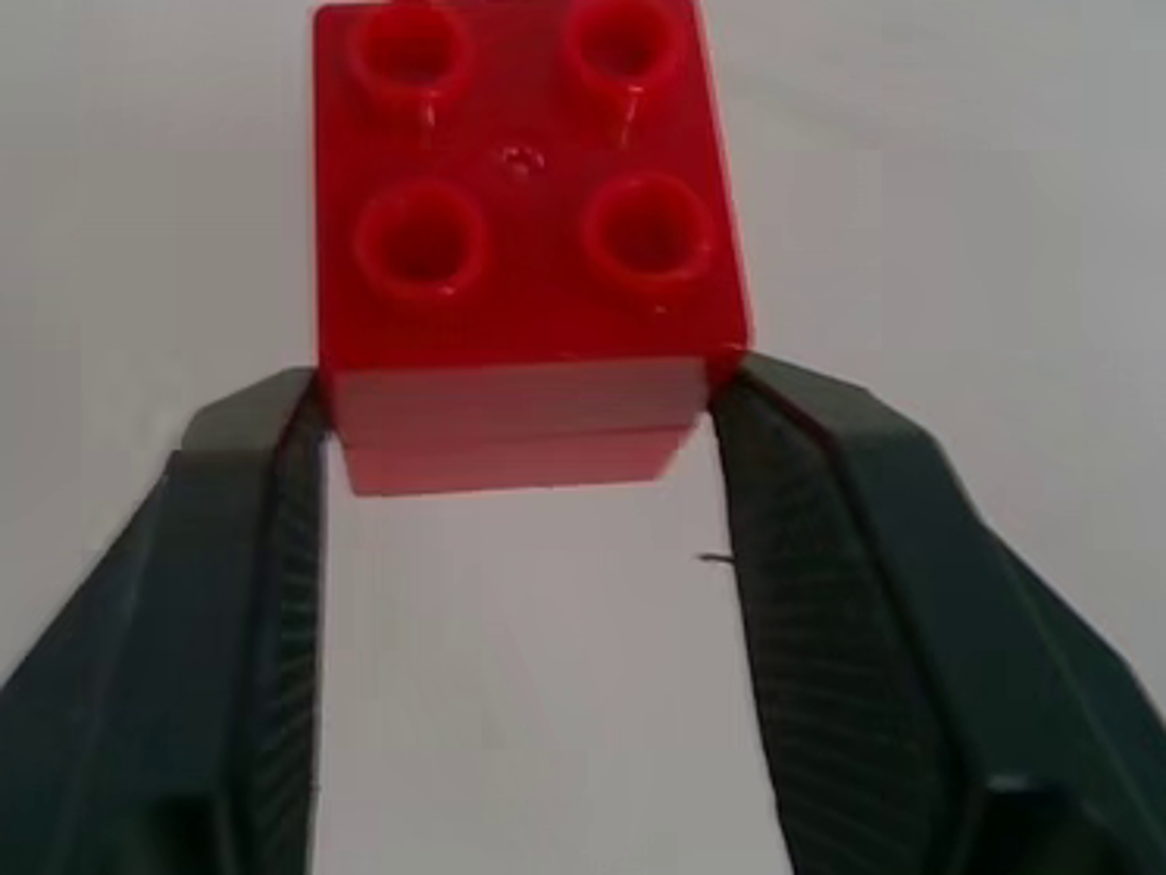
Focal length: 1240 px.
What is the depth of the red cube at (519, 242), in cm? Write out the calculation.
True span ≈ 3.1 cm
Edge pixels: (315, 251), (737, 233)
Apparent span = √((737 − 315)² + (251 − 233)²) = 422 px
Depth = focal length × true span ÷ apparent span = 1240 × 3.1 ÷ 422 = 9.1 cm
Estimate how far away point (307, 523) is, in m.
0.08
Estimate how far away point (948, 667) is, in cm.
6.1
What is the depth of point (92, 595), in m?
0.07
